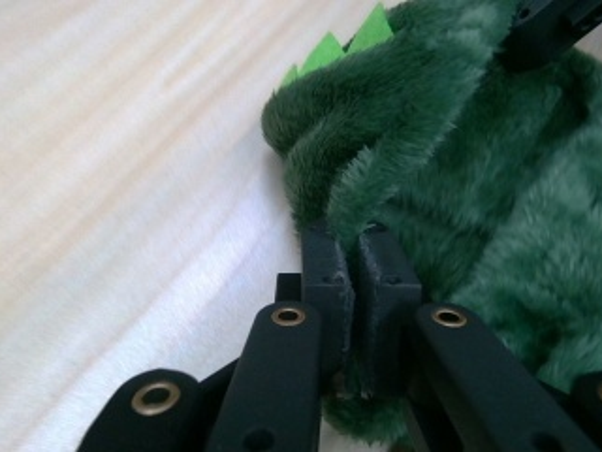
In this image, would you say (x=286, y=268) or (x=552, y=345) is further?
(x=286, y=268)

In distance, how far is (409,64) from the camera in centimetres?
8.5

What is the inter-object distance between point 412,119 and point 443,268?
4.0 cm

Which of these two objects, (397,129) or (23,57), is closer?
(397,129)

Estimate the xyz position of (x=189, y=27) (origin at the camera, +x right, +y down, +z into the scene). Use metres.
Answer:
(-0.050, -0.088, 0.182)

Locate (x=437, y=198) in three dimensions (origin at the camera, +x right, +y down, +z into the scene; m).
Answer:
(0.039, -0.008, 0.116)

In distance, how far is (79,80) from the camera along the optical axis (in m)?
0.166

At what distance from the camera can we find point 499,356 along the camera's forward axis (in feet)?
0.198

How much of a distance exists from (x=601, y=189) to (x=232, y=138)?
4.61 inches

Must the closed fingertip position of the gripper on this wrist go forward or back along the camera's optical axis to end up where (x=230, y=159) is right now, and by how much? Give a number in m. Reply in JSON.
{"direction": "forward", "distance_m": 0.038}

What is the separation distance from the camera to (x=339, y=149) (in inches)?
3.61

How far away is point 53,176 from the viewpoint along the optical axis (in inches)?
5.74

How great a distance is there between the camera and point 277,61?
0.174m

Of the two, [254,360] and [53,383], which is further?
[53,383]

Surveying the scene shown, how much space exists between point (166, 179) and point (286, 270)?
0.055 m

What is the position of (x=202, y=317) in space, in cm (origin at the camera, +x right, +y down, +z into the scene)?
(-3.0, 2.8, 12.5)

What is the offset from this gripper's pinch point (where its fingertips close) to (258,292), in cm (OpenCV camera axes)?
(-2.5, 1.4, 1.6)

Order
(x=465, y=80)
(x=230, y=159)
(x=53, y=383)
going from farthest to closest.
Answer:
(x=230, y=159), (x=53, y=383), (x=465, y=80)

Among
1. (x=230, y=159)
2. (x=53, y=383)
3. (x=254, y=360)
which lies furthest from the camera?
(x=230, y=159)

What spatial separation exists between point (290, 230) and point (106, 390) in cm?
7.2

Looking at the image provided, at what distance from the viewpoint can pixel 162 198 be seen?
0.470ft

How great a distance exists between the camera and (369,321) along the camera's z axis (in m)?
0.079

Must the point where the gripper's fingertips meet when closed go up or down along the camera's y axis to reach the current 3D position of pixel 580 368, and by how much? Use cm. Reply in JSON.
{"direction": "down", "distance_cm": 2.1}

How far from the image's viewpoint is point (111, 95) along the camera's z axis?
16.3cm

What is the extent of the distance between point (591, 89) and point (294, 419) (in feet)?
0.402

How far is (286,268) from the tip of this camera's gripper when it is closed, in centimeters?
2.6

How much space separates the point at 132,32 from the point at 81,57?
2.4 centimetres
